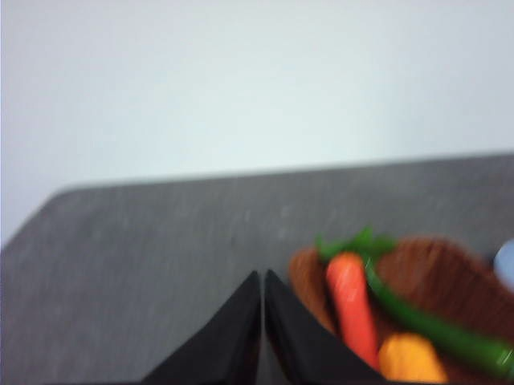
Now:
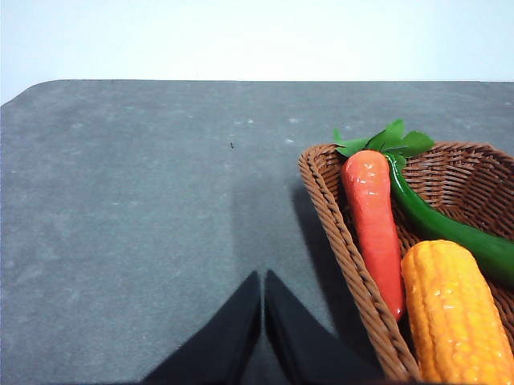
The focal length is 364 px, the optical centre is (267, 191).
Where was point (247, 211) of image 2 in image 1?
hidden
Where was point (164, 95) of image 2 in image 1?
[170, 195]
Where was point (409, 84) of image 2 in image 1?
[386, 165]
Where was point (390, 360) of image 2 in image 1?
out of view
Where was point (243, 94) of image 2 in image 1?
[240, 187]
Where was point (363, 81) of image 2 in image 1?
[344, 164]
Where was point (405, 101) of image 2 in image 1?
[382, 183]
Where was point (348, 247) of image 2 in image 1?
hidden
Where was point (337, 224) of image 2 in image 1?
hidden
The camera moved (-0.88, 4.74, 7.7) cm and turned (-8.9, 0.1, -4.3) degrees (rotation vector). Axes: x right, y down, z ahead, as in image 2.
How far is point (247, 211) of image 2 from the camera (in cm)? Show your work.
Same point in image 1: hidden, so can't triangulate
Depth by eye ≈ 35.7 cm
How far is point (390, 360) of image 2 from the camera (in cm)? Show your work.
Same point in image 1: out of view, so can't triangulate
Depth by eye ≈ 15.8 cm
